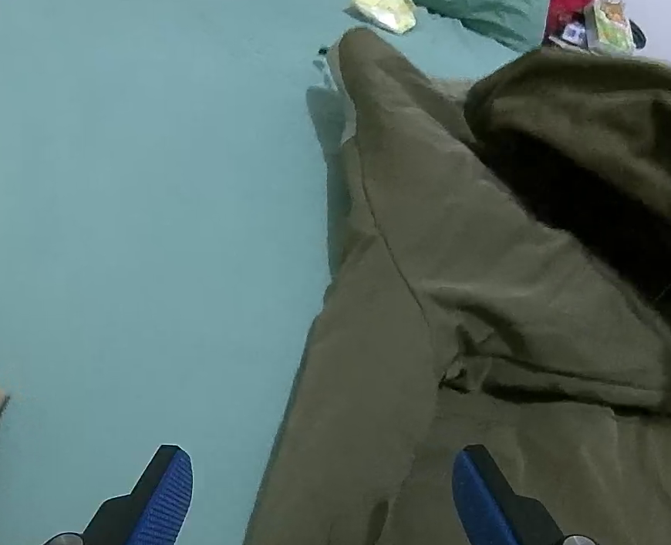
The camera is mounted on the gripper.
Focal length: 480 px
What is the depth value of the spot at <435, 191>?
Approximately 0.225 meters.

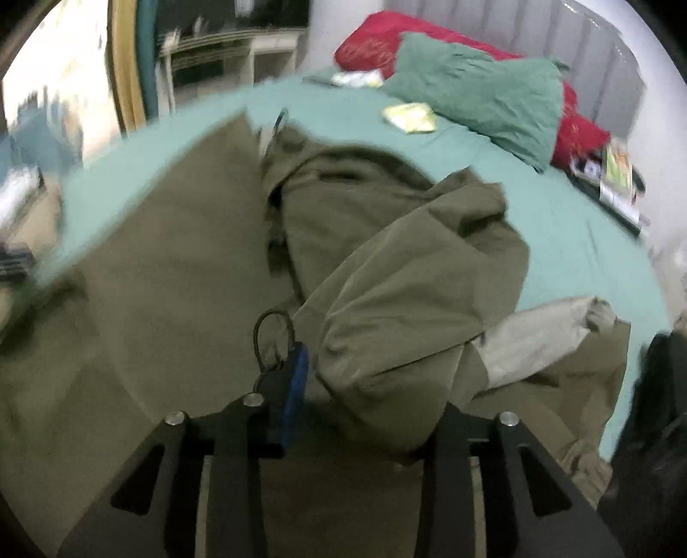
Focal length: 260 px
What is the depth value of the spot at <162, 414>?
Approximately 0.163 meters.

